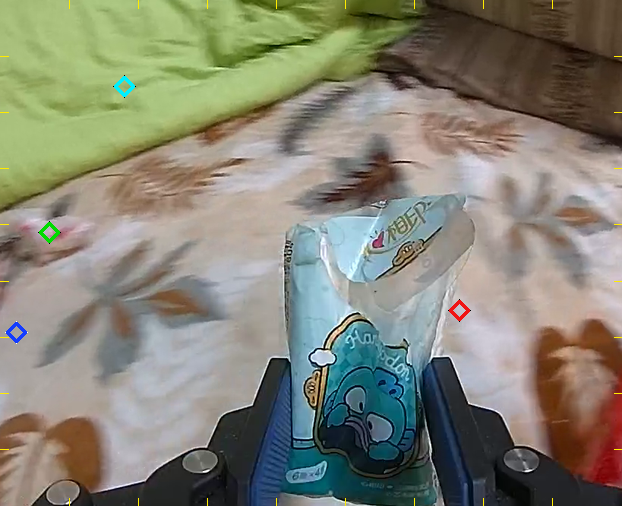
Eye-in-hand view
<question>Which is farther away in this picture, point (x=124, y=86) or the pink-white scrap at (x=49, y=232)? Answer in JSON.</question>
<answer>{"value": "point (x=124, y=86)"}</answer>
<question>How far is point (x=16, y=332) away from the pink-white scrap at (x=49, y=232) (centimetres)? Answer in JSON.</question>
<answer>{"value_cm": 9.8}</answer>
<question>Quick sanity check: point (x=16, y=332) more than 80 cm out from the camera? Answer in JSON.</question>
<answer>{"value": false}</answer>
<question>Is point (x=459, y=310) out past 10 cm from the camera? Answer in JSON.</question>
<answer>{"value": true}</answer>
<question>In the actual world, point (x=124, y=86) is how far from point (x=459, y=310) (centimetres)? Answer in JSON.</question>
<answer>{"value_cm": 52.3}</answer>
